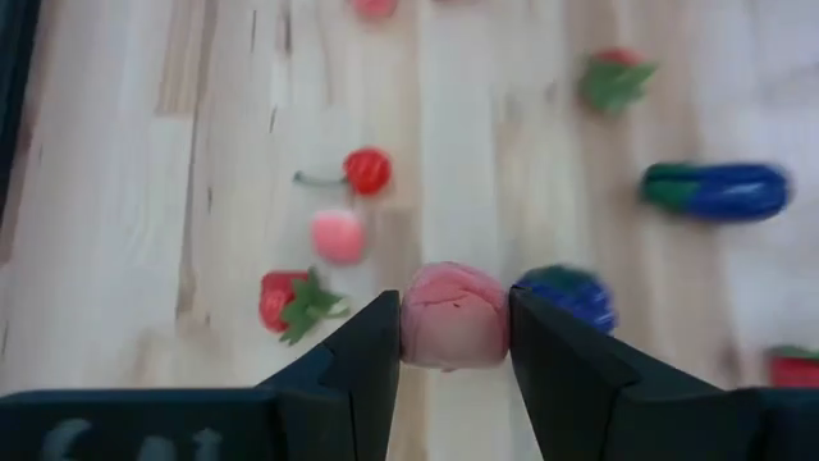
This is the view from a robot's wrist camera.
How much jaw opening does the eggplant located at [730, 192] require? 3.0cm
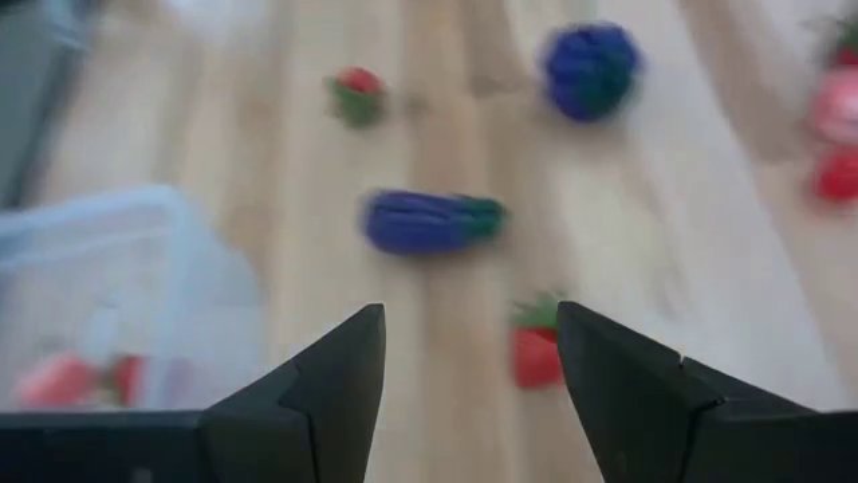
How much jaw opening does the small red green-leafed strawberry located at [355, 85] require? 3.2cm
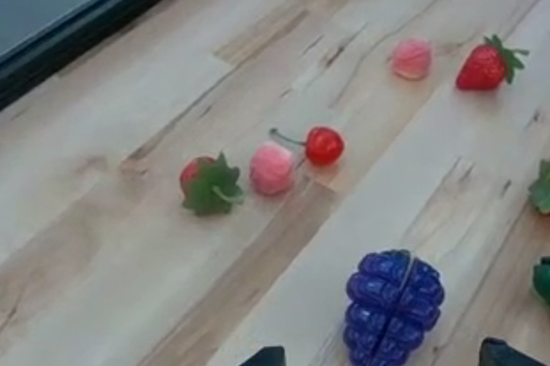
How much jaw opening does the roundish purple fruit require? 4.6cm
